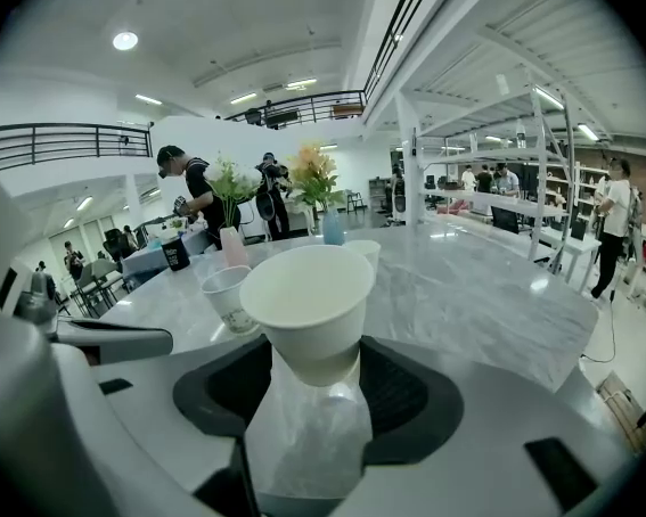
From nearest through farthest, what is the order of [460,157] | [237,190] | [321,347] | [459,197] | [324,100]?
[321,347] < [237,190] < [460,157] < [459,197] < [324,100]

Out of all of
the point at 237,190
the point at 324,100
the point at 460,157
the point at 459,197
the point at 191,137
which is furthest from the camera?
the point at 324,100

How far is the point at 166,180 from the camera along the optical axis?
9.653 ft

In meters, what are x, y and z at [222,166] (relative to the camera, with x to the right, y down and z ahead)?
(-0.236, -0.217, 0.341)

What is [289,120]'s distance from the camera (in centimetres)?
400.5

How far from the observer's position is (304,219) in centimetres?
334.2

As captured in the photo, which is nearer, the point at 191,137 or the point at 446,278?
the point at 446,278

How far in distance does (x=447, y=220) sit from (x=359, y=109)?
157.44 inches

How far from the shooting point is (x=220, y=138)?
2831mm

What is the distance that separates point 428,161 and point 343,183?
3.035m

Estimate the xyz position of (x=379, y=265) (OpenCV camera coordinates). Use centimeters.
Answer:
(13.0, 1.7, 38.3)

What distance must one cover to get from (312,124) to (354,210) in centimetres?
273.8

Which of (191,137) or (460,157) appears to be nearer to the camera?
(460,157)

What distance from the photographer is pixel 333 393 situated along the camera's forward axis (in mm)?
148

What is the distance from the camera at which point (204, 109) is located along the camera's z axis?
12.366 ft

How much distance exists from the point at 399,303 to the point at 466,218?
9.770 ft

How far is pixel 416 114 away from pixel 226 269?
3.367m

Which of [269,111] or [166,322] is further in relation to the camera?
[269,111]

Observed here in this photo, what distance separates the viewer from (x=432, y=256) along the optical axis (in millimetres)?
383

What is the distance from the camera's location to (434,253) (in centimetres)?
40.0

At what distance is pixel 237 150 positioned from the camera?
2997 millimetres

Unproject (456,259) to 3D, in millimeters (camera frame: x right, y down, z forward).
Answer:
(315, 3, 353)

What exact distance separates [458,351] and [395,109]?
167.26 inches
